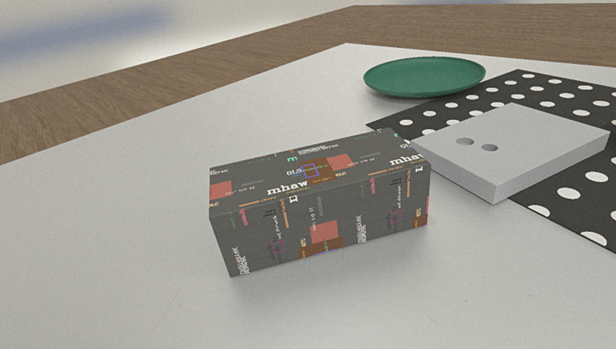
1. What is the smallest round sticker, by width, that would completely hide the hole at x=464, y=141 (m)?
0.02
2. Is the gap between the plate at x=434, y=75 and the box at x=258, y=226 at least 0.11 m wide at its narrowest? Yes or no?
Yes.
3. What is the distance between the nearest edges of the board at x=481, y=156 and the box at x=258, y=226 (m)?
0.04
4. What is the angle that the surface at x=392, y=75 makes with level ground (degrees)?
1
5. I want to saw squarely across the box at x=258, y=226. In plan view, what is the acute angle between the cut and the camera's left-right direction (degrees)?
81
